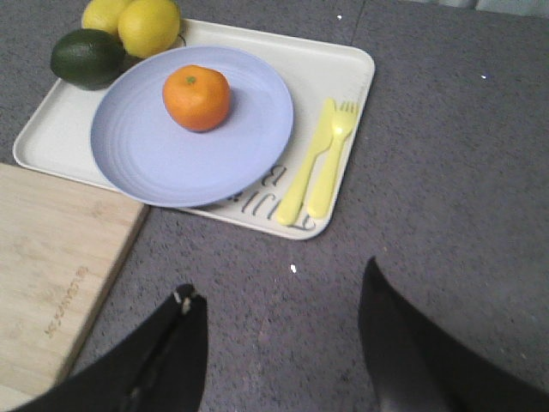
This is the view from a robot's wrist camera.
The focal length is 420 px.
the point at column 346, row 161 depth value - 456mm
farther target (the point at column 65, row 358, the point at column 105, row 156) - The point at column 105, row 156
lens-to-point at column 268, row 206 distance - 444mm
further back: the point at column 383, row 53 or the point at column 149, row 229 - The point at column 383, row 53
